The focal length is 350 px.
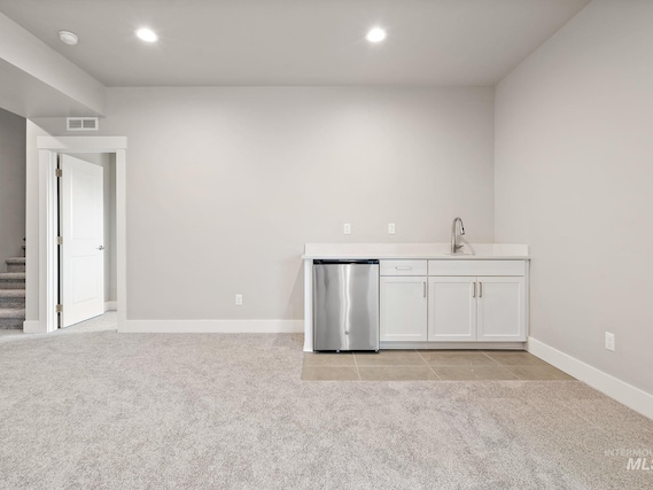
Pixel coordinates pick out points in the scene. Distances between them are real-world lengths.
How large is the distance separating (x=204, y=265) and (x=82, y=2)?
2.37 m

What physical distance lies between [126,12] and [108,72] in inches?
46.0

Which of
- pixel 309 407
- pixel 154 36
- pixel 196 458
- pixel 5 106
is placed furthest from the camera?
pixel 5 106

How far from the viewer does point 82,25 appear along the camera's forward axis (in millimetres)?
2601

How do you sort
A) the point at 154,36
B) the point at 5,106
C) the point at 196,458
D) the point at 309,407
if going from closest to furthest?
the point at 196,458
the point at 309,407
the point at 154,36
the point at 5,106

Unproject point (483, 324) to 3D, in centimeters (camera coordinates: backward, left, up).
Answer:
(-320, -142, -71)

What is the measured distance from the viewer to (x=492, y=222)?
3.81m

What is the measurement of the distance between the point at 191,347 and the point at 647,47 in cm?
391

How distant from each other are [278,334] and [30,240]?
286 centimetres

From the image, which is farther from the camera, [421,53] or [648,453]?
[421,53]

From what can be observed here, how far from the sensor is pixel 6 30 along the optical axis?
2.47 meters

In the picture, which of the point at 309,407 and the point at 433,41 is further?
the point at 433,41

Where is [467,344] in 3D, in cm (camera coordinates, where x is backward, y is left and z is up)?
(-325, -129, -92)

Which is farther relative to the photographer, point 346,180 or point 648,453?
point 346,180

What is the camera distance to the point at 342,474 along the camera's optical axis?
4.91 feet

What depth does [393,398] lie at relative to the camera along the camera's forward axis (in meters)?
2.22

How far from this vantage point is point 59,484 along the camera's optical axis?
4.63 feet

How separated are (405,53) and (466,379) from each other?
2694 mm

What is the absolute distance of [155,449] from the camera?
5.43ft

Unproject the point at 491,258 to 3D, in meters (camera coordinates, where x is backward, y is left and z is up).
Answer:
(-3.18, -1.48, -0.12)

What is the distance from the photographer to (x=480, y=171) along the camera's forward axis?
12.4 ft

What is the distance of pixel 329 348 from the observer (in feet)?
10.4

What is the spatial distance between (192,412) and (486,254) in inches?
124
